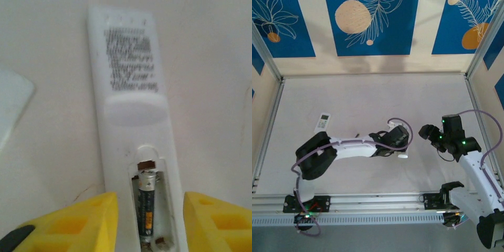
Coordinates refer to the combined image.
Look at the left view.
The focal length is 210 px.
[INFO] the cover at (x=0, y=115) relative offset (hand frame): 0.088 m to the left, 0.026 m up, 0.041 m forward.
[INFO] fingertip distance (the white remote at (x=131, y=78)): 0.076 m.
